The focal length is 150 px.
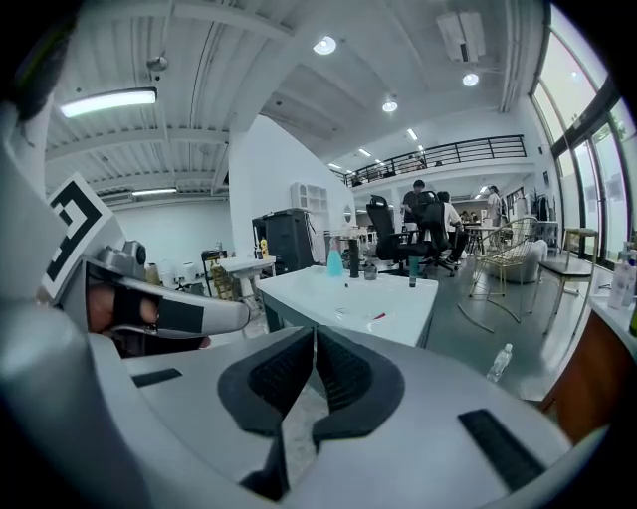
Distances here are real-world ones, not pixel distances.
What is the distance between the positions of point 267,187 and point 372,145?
607.6 centimetres

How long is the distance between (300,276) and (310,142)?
25.679 ft

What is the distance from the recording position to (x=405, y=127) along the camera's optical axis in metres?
4.393

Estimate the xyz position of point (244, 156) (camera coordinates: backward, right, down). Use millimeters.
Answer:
(-1825, -1035, -1372)

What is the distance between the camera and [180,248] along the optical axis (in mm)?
3788

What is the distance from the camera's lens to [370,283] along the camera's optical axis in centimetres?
58.6

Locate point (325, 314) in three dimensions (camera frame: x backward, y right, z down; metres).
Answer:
(-0.374, 0.025, 0.164)

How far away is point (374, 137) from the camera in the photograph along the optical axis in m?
5.294

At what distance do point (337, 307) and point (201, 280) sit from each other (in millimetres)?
4936

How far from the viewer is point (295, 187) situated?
10.751 ft

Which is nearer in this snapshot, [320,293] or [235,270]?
[320,293]

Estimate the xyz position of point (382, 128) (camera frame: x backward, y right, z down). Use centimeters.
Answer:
(-488.3, 273.4, -510.4)

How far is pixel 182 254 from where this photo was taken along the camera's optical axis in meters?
3.837

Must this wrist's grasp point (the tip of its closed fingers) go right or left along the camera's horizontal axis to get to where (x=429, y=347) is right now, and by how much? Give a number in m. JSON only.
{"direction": "right", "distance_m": 0.684}

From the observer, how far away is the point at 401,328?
0.918 ft

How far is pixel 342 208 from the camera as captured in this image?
181.36 inches

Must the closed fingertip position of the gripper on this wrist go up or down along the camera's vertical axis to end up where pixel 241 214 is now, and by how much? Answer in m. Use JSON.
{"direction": "up", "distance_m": 0.568}

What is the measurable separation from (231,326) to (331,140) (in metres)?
8.307

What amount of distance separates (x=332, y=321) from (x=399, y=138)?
25.591 ft

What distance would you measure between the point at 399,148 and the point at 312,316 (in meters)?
7.686

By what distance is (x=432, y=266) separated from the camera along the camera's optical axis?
204.1 cm

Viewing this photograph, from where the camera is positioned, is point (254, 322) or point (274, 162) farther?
point (274, 162)

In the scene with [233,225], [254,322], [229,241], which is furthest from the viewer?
[229,241]

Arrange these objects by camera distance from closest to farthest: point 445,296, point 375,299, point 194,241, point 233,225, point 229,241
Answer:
point 375,299, point 445,296, point 233,225, point 194,241, point 229,241

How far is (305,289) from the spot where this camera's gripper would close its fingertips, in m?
0.497

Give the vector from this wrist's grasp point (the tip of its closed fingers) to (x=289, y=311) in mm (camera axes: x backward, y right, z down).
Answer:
(-399, -90, 159)

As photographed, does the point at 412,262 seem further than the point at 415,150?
No
